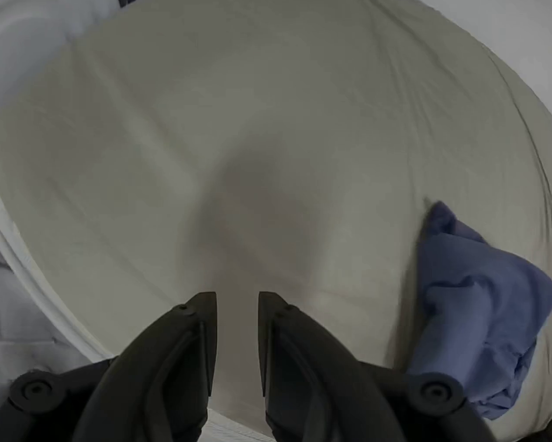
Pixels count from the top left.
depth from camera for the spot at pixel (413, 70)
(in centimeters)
32

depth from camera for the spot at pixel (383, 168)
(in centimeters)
25

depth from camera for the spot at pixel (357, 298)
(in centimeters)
21

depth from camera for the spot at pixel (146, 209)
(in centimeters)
20

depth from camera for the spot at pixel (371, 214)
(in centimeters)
24

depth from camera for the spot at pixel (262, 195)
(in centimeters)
22

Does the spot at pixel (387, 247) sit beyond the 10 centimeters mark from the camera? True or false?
true

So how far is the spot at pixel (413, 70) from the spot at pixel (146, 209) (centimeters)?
43

